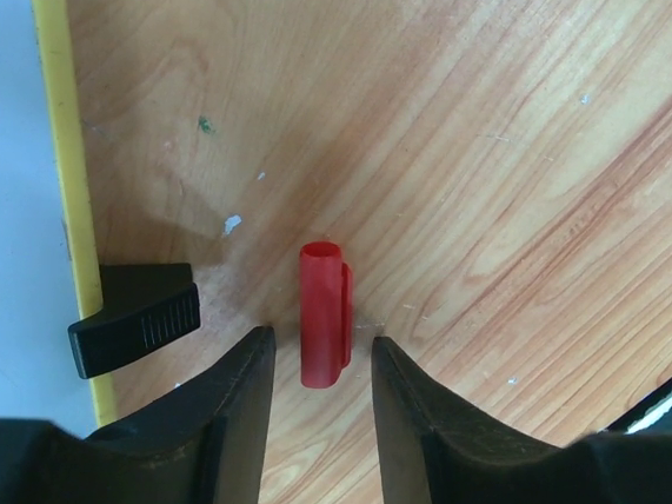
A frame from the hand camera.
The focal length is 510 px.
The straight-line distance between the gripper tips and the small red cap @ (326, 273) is 1.0 inches.
